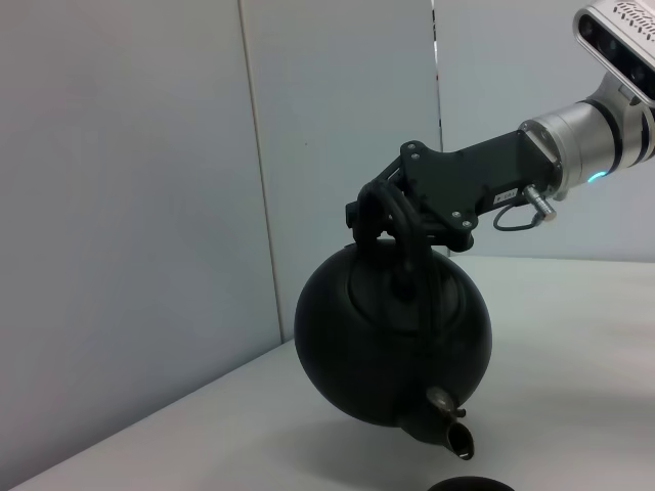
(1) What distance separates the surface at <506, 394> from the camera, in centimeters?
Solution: 50.3 centimeters.
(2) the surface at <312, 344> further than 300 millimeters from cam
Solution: Yes.
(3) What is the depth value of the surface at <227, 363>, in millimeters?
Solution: 625 millimeters.
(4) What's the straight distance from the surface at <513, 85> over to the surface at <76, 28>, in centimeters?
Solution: 61.9 centimeters.
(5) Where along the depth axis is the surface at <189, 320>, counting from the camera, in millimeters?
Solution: 582 millimeters.
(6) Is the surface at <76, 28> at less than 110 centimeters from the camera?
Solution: Yes.
